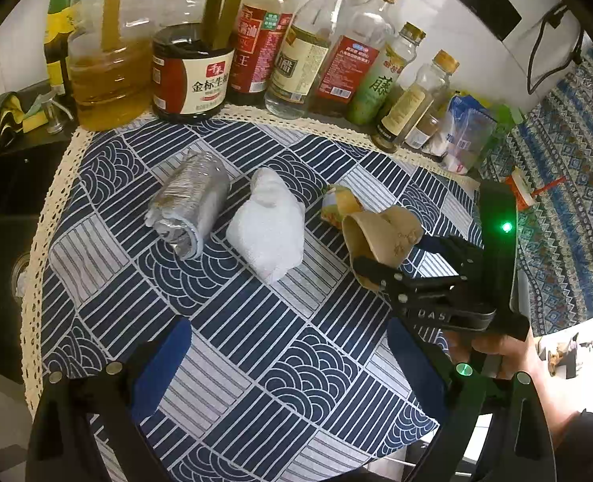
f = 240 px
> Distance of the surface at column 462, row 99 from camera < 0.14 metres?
no
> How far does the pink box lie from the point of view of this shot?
I can't see the pink box here.
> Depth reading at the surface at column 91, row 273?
about 0.161 metres
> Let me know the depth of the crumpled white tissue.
about 0.195 metres
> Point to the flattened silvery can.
column 191, row 207
